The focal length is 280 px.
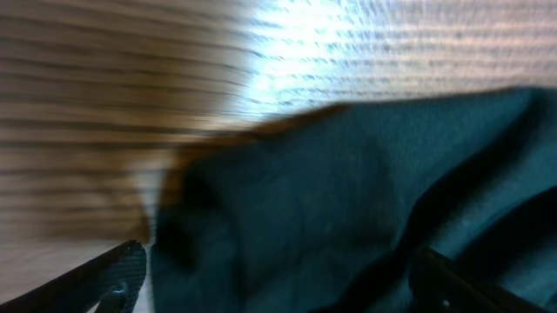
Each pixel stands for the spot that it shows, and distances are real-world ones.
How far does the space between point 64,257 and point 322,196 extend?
0.303ft

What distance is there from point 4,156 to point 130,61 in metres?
0.05

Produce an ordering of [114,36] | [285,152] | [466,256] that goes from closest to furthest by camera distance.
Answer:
[114,36], [285,152], [466,256]

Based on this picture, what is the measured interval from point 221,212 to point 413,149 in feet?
0.25

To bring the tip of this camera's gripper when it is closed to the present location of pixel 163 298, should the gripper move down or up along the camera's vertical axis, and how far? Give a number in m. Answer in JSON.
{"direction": "down", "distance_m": 0.021}

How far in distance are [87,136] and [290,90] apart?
6.4 centimetres

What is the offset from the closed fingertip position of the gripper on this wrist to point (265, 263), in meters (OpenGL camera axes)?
(-0.005, -0.007, -0.012)

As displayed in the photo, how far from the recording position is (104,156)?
0.09 metres

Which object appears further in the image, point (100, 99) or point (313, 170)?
point (313, 170)

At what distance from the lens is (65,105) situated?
0.264 feet

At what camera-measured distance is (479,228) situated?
130 millimetres

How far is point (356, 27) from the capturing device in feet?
0.30

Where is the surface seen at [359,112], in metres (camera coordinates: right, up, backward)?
(0.029, 0.016, -0.101)

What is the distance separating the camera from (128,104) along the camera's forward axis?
8.4 centimetres

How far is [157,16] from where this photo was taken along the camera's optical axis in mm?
78

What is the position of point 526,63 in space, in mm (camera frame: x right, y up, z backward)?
(99, 37, -112)

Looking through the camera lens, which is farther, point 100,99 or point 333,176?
point 333,176

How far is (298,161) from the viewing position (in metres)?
0.10

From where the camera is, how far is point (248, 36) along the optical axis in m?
0.09

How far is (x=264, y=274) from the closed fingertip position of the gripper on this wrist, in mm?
19

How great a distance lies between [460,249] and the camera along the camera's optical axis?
0.13 meters

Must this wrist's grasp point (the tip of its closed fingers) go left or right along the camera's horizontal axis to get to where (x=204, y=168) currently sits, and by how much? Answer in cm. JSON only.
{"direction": "left", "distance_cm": 2.4}

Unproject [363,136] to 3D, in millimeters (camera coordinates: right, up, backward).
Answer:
(31, 8, -104)

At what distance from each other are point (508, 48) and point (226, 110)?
0.11 metres

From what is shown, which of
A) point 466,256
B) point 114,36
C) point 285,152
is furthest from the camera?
point 466,256

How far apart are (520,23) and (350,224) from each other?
0.325 feet
